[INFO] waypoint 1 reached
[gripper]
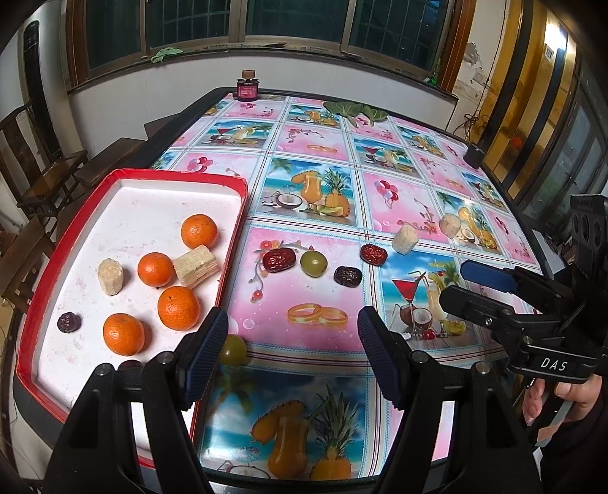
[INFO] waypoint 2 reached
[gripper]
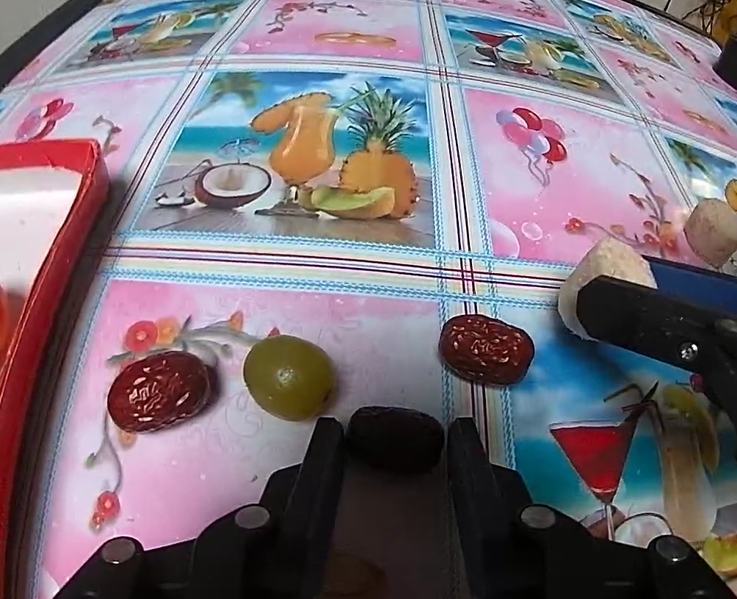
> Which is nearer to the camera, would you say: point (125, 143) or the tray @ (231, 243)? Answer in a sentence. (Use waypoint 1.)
Weighing point (125, 143) against the tray @ (231, 243) for camera distance, the nearer is the tray @ (231, 243).
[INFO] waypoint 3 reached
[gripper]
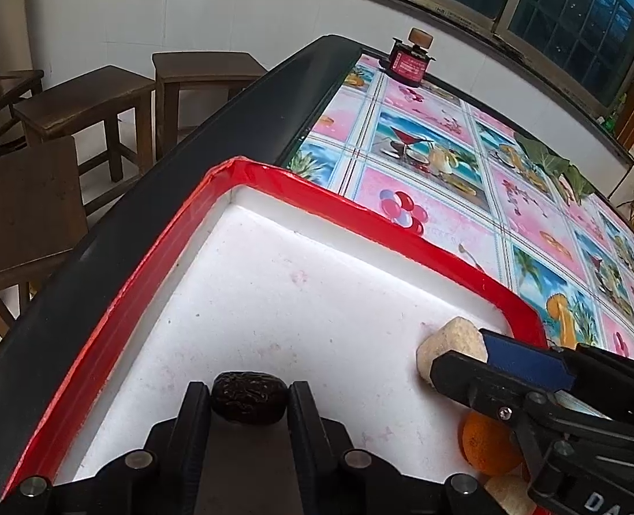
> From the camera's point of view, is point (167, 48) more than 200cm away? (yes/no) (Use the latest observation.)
No.
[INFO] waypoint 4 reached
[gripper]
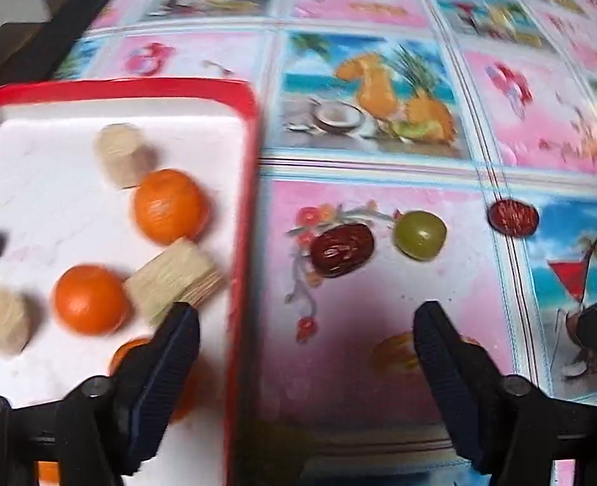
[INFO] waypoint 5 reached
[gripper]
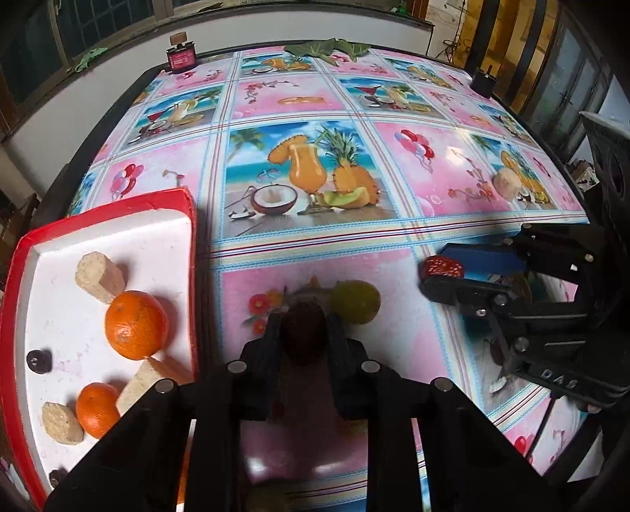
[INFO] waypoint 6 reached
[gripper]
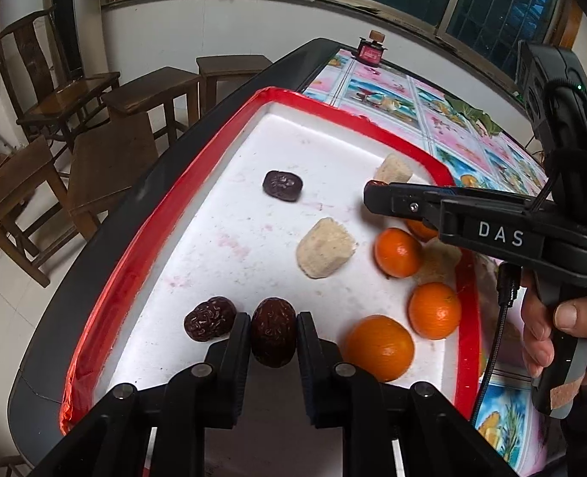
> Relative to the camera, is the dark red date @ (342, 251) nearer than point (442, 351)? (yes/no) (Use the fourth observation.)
No.
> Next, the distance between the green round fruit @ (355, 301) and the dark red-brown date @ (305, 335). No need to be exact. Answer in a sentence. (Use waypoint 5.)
The distance separating the green round fruit @ (355, 301) and the dark red-brown date @ (305, 335) is roughly 3cm.
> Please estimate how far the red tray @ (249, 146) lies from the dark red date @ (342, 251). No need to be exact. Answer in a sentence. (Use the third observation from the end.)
The vector from the red tray @ (249, 146) to the dark red date @ (342, 251) has a length of 7cm.
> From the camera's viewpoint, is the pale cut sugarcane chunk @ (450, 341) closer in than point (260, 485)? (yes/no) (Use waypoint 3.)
No.
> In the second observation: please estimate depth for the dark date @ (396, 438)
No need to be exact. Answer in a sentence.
Looking through the camera, the dark date @ (396, 438) is about 12cm away.
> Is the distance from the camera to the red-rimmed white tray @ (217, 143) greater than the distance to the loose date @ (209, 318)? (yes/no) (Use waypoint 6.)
Yes.
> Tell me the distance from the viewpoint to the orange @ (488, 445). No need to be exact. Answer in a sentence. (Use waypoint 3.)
Relative to the camera, the orange @ (488, 445) sits at a depth of 13cm.
